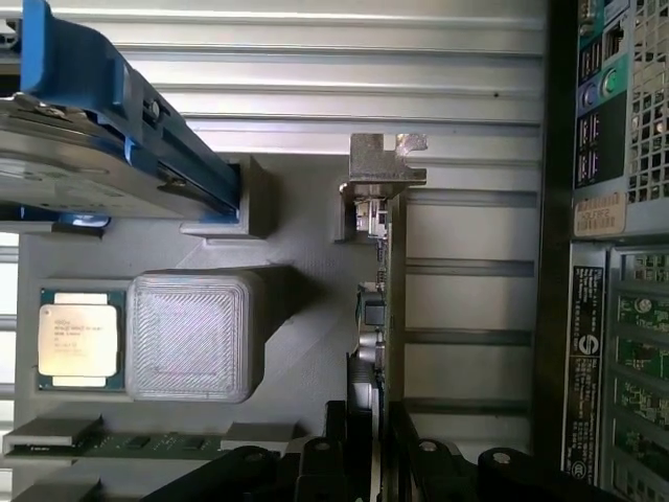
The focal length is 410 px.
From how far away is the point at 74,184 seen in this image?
13.6 cm

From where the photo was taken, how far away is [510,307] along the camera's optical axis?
0.229m

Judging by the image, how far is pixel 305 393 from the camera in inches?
8.84

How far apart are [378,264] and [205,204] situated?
0.099 metres

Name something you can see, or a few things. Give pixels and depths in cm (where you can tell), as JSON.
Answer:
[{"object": "gpu", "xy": [392, 272]}, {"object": "case", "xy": [612, 315], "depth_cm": 20.6}, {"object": "hard drive", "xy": [95, 157], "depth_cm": 10.2}, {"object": "raised grey block", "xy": [193, 335], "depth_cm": 8.5}, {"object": "tray", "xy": [304, 272], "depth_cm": 22.6}, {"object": "processor chip", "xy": [78, 339], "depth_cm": 21.1}]

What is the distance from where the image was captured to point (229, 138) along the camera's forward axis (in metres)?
0.235

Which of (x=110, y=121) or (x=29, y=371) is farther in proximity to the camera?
(x=29, y=371)

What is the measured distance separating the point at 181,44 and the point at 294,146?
0.295ft

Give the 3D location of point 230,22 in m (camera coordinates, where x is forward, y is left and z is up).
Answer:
(0.236, 0.060, 0.135)

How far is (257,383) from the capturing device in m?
0.091

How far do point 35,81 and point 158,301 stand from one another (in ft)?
0.145

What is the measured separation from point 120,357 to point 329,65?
196mm

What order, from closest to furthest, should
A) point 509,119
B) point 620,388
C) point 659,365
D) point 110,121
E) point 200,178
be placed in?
1. point 110,121
2. point 200,178
3. point 659,365
4. point 620,388
5. point 509,119

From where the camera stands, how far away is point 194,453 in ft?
0.676

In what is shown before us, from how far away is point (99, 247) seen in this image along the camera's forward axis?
0.226m

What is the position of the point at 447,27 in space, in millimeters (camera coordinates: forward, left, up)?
(232, -65, 130)

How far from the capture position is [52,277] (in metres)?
0.221
